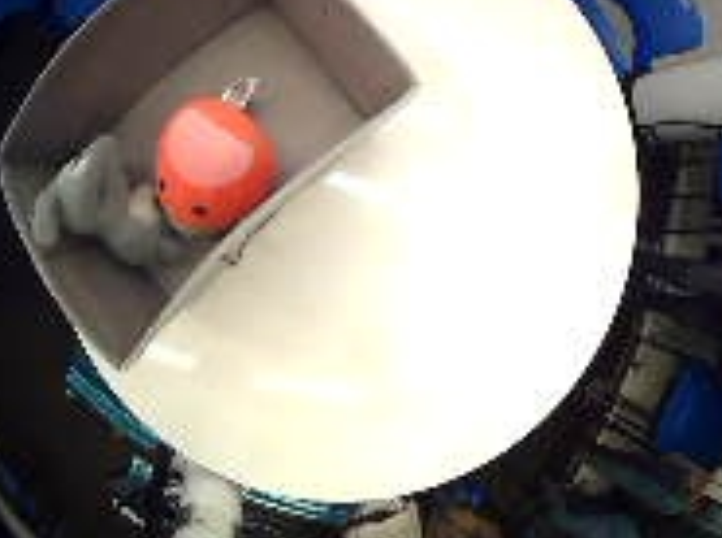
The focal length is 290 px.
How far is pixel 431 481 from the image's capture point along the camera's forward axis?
0.480 metres

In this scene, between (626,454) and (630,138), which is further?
(626,454)

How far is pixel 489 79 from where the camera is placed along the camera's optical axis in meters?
0.362

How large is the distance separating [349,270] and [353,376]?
5.90 inches

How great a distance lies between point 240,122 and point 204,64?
0.146m

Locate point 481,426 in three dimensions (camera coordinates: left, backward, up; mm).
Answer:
(-202, -480, -299)

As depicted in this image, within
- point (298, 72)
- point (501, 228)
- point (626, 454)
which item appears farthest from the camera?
point (626, 454)

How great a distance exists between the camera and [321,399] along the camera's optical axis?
1.347 ft

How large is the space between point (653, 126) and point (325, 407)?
233.4 centimetres

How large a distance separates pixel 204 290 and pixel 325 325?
157 mm

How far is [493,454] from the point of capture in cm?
50.0

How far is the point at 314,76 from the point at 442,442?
1.936 feet

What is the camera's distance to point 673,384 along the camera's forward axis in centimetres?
138.7

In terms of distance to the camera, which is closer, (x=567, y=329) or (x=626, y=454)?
(x=567, y=329)

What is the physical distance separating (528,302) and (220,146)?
48.8 cm

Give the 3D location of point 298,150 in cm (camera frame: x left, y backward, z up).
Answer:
(7.8, -33.3, 13.5)

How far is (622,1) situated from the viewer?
1.871ft

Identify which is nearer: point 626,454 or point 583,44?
point 583,44

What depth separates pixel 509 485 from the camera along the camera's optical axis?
1.558m

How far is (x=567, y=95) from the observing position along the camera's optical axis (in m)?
0.388

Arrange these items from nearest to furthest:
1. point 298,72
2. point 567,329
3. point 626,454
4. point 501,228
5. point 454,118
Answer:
1. point 298,72
2. point 454,118
3. point 501,228
4. point 567,329
5. point 626,454

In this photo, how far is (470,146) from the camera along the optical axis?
1.246 ft

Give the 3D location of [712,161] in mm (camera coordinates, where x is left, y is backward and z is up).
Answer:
(-2951, -1192, 828)
